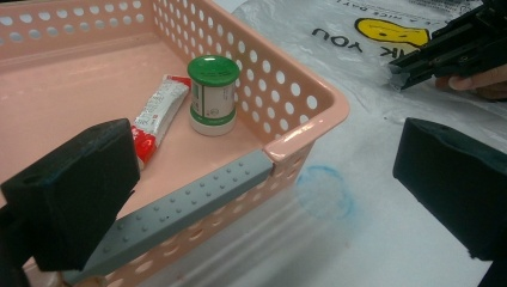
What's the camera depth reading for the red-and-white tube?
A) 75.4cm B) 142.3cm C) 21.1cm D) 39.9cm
C) 21.1cm

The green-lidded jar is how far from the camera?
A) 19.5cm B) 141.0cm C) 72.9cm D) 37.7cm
A) 19.5cm

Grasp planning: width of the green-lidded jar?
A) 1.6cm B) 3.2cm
B) 3.2cm

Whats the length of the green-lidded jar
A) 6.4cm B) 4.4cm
A) 6.4cm

